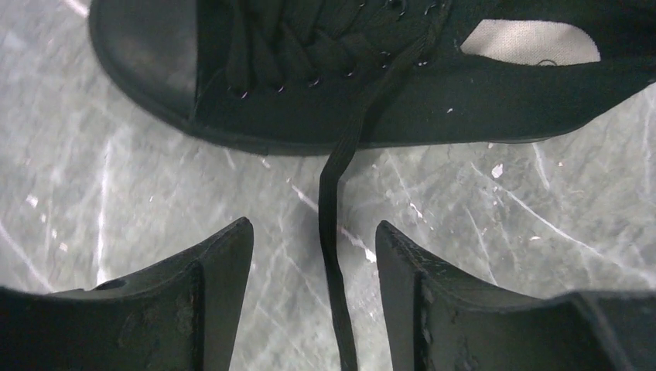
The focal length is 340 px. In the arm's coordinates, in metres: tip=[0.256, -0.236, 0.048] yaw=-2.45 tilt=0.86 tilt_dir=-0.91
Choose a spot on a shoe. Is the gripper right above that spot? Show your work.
Shoe: at (276, 76)
Going straight down, the gripper lands at: (314, 215)
Offset right in the picture: about -0.016 m
Offset up in the picture: about 0.065 m
Picture right, in the arm's axes = (cos(yaw), sin(yaw)) = (cos(-2.45), sin(-2.45)) = (-0.770, -0.638)
Picture up, in the arm's axes = (-sin(yaw), cos(yaw)) = (0.638, -0.770)
Move = offset right * picture right + offset up * picture up = -0.016 * (-0.770, -0.638) + 0.065 * (0.638, -0.770) = (0.054, -0.040) m
Goal = tip + move = (0.256, -0.236) + (0.054, -0.040) = (0.310, -0.276) m
Distance to move = sqrt(0.054^2 + (-0.040)^2) = 0.067 m
Lined up (within 0.02 m)? 0.067 >= 0.02, so no
